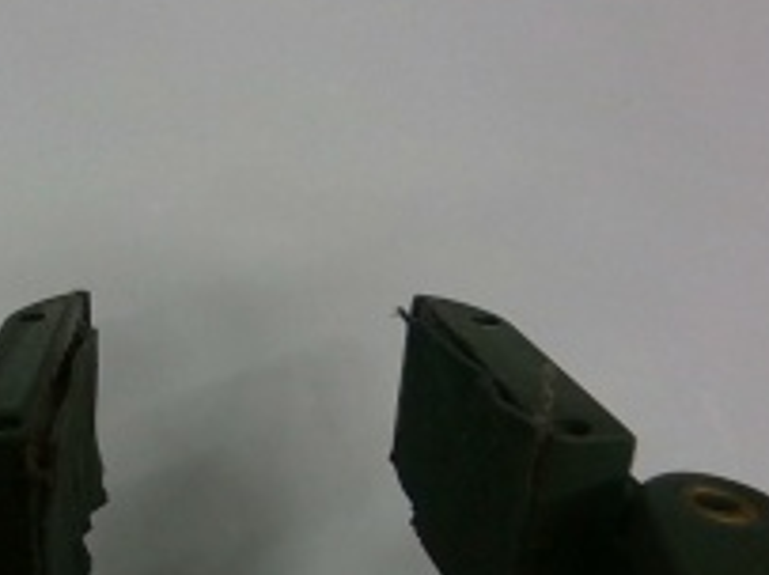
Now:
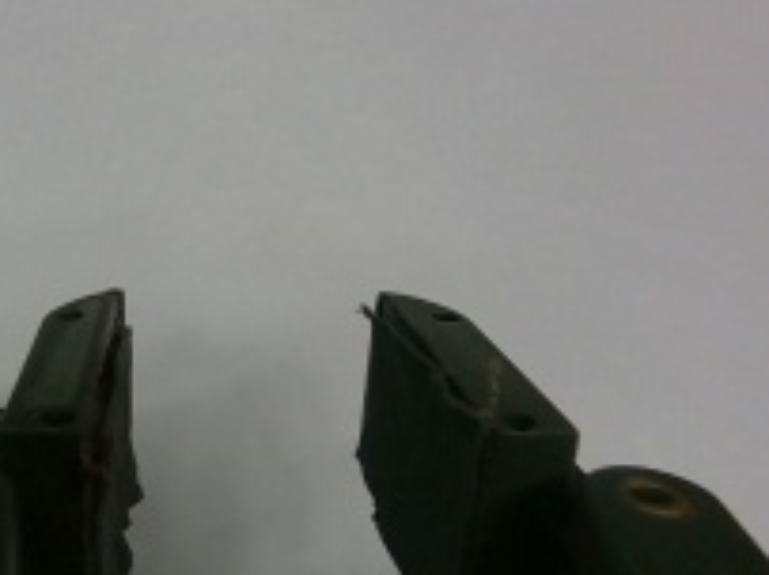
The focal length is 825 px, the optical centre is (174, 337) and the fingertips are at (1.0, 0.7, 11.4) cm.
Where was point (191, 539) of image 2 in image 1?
[202, 532]
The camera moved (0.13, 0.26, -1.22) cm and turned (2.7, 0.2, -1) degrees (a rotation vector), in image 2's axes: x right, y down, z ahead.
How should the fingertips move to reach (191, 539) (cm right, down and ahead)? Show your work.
Same point in image 1: (202, 532)
Lens distortion: small
Without the rotation = (202, 532) rotated by (-2.7, -0.2, 1) degrees = (196, 574)
Disparity in y = 574 - 539 = 35 px
Pixels from centre = 574 - 337 = 237 px
Depth = (focal length * move down - pixels from centre * move ahead) / disparity = (825 * 0.26 - 237 * (-1.22)) / 35 = (214.5 - (-289.14)) / 35 = 503.64 / 35 = 14.4 cm
Right of the camera = (x - centre x) * depth / focal length = (191 - 174) * 14.4 / 825 = 0.3 cm
Down from the camera = (y - centre y) * depth / focal length = (539 - 337) * 14.4 / 825 = 3.5 cm
Offset = (right, down, depth) - fingertips = (0.3, 3.5, 14.4) - (1.0, 0.7, 11.4) = (-0.7, 2.8, 3.0) cm
If I closed now, would that point be between the fingertips? no
